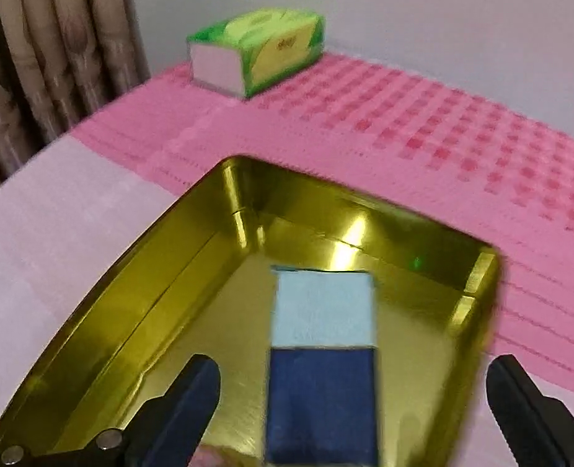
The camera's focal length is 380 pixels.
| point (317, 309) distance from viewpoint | 195 mm |
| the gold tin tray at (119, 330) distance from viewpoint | 197 mm |
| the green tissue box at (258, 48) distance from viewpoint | 359 mm |
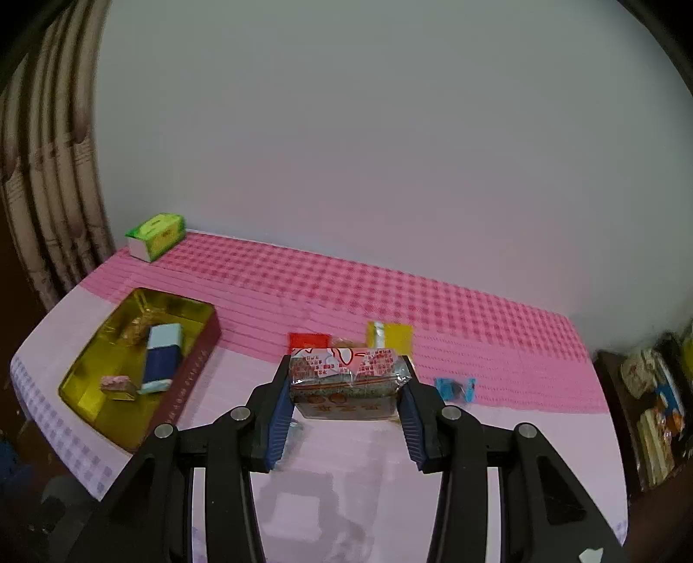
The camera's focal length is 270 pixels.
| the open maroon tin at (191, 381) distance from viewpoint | 284 mm |
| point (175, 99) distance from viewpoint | 404 mm |
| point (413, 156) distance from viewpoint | 421 mm |
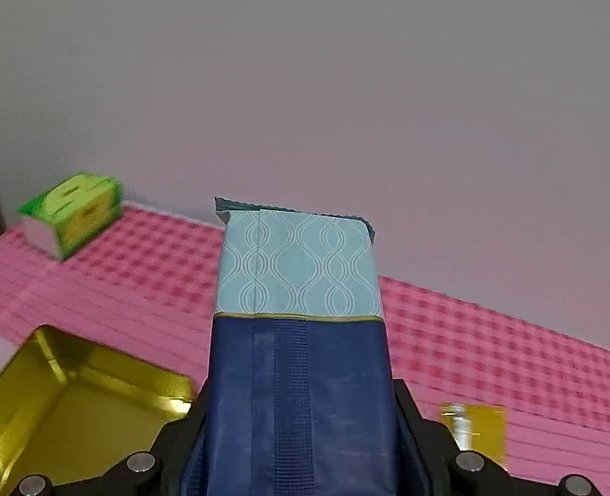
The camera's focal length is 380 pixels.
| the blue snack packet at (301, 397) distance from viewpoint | 94 mm |
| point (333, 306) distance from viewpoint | 115 mm |
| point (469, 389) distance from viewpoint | 364 mm |
